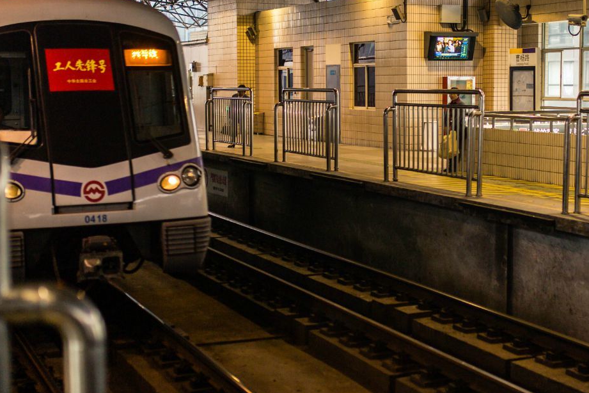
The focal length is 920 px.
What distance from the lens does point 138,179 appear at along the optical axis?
8482 mm

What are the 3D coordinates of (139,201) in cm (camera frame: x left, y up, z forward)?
(142, -4, 846)

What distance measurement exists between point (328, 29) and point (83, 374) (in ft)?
71.6

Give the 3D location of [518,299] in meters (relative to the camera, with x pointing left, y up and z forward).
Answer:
(-2.46, -1.13, 10.06)

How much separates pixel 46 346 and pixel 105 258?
4.47 ft

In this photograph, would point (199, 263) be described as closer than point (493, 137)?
Yes

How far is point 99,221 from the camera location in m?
8.32

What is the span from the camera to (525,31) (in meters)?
20.8

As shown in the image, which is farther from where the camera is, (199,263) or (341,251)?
(341,251)

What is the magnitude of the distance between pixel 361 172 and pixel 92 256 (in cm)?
619

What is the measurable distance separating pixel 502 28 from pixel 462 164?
32.9ft

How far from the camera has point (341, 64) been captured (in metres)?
22.4

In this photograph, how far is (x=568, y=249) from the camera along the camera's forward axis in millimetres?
9274

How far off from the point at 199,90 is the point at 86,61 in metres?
22.4

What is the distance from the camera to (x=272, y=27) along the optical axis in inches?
1016

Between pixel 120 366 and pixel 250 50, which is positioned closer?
pixel 120 366

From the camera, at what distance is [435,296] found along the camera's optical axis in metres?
10.2

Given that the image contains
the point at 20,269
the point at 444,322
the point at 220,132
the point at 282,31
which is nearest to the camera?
the point at 20,269

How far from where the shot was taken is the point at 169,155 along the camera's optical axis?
8686 mm

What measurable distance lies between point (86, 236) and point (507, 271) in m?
4.60

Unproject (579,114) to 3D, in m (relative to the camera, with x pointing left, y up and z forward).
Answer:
(-2.90, 0.83, 9.22)

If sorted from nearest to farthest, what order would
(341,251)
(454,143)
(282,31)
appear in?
(454,143)
(341,251)
(282,31)

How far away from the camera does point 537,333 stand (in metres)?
8.76
